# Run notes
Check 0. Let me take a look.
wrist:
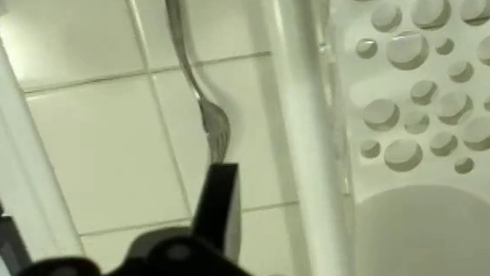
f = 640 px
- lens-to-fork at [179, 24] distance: 38.6 cm
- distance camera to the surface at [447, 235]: 38.4 cm
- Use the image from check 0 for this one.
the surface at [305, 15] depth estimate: 26.8 cm
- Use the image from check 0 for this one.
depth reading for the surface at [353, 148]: 41.2 cm
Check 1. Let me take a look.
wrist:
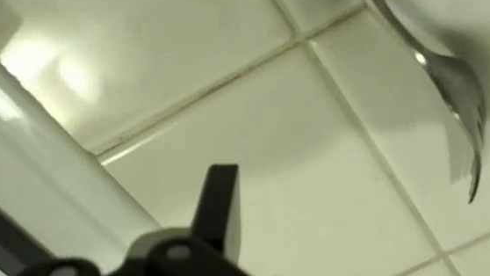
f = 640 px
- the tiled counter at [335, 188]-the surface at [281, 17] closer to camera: the surface at [281, 17]
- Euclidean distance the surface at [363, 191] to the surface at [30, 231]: 12.1 cm
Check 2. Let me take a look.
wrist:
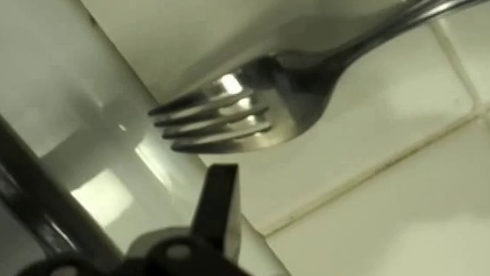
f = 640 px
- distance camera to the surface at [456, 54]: 18.2 cm
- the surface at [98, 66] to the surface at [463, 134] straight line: 11.1 cm
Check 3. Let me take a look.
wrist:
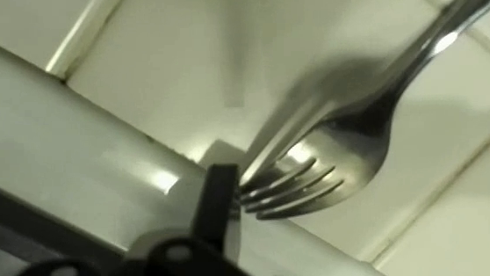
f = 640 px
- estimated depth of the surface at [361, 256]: 21.6 cm
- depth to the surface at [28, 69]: 18.2 cm
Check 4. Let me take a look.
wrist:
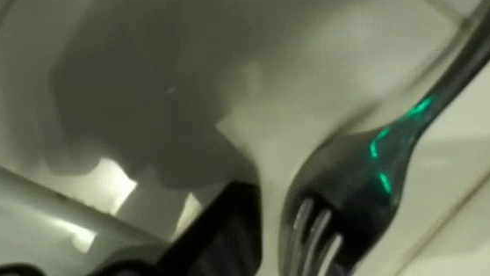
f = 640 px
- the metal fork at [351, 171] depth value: 14.2 cm
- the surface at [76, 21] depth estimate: 12.4 cm
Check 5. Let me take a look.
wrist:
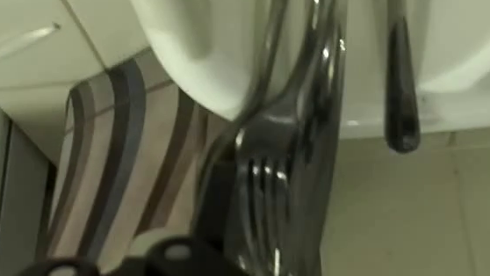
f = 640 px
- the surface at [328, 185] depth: 24.6 cm
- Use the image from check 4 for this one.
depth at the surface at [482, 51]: 13.8 cm
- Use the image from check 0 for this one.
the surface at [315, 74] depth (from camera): 28.1 cm
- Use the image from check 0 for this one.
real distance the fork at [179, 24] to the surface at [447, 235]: 20.5 cm
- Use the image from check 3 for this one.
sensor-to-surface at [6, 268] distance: 26.0 cm
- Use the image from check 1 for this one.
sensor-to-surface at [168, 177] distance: 22.6 cm
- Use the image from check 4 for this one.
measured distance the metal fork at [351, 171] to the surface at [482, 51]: 3.9 cm
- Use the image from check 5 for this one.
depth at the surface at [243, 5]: 21.9 cm
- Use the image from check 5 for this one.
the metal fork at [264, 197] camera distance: 23.0 cm
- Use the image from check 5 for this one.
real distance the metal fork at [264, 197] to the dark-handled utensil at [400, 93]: 6.2 cm
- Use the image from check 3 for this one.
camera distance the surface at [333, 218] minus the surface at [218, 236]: 8.1 cm
